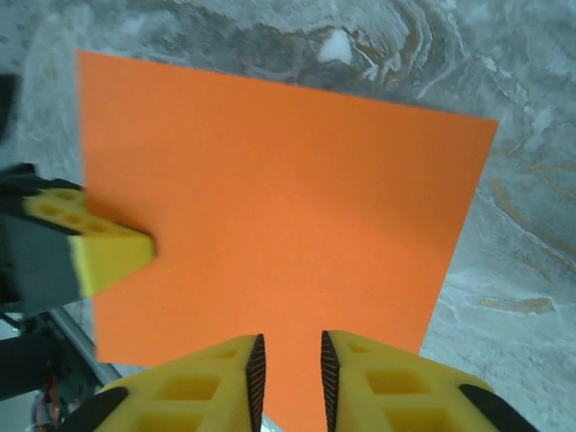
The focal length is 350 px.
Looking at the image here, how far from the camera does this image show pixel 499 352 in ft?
0.457

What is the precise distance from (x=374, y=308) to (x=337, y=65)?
12.8cm

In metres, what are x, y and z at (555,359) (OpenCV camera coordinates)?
(0.098, 0.053, 0.128)

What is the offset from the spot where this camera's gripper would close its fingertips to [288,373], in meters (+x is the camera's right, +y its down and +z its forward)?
(-0.002, 0.053, 0.105)

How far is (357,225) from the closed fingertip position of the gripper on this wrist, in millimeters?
88

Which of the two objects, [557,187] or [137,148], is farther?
[137,148]

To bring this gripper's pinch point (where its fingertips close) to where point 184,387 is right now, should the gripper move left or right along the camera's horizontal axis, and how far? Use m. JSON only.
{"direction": "left", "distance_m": 0.023}

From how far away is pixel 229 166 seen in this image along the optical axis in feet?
0.566

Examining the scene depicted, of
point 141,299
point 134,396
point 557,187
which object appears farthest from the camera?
point 141,299

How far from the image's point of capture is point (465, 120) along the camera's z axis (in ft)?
0.481

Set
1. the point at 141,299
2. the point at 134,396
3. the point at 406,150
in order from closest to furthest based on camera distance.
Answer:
1. the point at 134,396
2. the point at 406,150
3. the point at 141,299

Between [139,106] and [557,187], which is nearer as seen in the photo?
[557,187]

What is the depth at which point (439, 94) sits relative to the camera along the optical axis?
0.155 meters

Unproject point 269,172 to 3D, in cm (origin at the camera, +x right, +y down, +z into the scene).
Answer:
(-1.0, -2.1, 17.1)

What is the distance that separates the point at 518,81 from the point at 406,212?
67mm

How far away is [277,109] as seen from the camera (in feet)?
0.529

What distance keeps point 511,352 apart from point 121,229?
0.618ft

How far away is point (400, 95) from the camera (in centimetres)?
16.6

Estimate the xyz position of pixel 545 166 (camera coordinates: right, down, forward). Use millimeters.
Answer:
(97, -19, 131)

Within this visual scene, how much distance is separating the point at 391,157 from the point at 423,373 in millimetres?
109

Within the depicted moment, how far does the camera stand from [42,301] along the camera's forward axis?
17.9 centimetres

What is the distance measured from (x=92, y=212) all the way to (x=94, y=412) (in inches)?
6.05

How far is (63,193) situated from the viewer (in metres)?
0.197

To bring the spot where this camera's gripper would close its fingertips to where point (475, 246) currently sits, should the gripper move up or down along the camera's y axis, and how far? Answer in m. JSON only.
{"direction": "up", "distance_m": 0.023}

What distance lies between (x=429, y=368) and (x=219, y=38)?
24.8 cm

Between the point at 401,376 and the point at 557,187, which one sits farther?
the point at 557,187

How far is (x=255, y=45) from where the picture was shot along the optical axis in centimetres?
22.4
